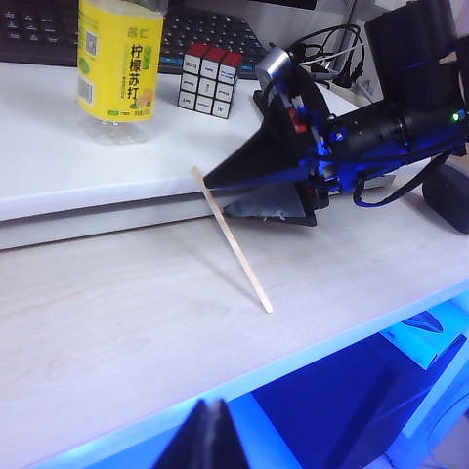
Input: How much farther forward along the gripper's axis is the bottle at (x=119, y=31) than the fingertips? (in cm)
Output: Still 29.6 centimeters.
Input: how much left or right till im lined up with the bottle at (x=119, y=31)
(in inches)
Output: It comes to 3.8 inches to the left.
